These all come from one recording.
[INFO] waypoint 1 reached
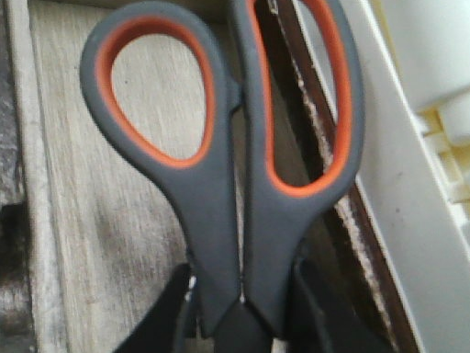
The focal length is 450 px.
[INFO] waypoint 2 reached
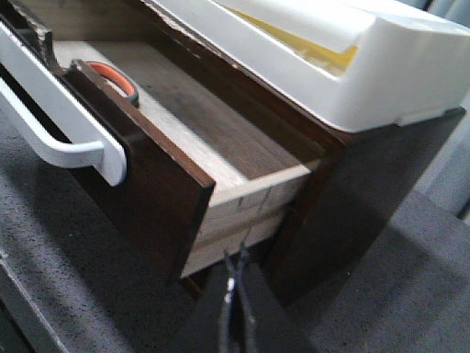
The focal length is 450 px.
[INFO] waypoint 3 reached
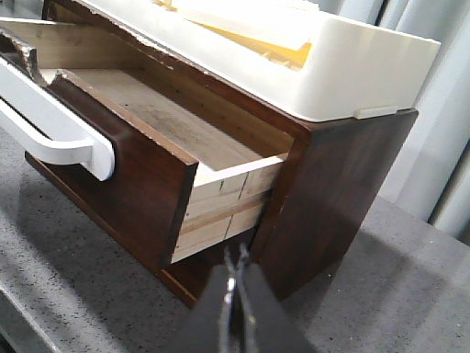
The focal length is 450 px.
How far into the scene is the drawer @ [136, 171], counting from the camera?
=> 0.277m
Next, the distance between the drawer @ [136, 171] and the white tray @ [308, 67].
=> 0.139m
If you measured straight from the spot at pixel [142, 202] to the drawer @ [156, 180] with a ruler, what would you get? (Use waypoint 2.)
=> 0.021m
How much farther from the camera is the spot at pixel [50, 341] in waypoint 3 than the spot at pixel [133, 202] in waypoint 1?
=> 0.143m
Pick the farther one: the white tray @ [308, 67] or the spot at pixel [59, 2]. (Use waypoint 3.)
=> the spot at pixel [59, 2]
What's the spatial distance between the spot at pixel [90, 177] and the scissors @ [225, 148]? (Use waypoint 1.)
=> 0.116m
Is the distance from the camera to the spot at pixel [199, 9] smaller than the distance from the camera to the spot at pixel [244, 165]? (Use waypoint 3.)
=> nope
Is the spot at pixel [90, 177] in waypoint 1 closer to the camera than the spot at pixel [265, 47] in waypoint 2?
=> yep
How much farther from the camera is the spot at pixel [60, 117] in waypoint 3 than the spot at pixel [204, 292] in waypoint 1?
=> 0.210m
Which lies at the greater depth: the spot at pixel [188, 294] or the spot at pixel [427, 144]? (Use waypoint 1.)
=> the spot at pixel [427, 144]
